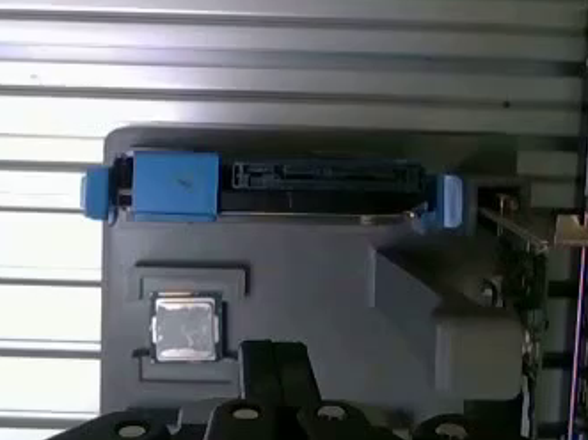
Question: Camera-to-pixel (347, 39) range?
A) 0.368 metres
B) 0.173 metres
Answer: A) 0.368 metres

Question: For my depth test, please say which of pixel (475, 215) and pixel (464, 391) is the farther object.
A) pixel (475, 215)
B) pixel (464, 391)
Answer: A) pixel (475, 215)

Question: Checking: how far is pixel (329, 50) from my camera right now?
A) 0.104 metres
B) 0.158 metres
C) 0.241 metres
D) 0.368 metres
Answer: D) 0.368 metres

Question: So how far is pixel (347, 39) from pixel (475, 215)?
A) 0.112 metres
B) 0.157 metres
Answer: A) 0.112 metres

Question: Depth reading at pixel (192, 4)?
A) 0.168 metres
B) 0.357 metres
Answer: B) 0.357 metres

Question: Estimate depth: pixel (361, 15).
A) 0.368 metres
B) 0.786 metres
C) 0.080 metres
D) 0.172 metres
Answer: A) 0.368 metres

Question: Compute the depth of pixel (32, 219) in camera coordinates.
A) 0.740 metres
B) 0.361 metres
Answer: B) 0.361 metres

